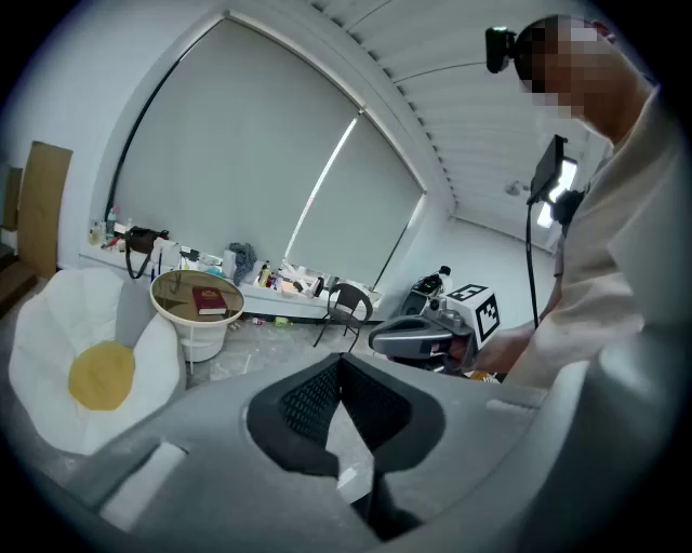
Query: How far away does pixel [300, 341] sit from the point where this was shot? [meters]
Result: Roughly 1.67m.
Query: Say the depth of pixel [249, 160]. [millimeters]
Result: 1113mm or so.
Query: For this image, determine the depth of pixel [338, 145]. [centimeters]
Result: Maybe 149cm.
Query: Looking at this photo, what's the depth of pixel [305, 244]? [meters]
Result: I'd say 1.80m.
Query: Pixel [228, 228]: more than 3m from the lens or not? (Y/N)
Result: N
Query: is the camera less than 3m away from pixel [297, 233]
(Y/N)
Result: Y
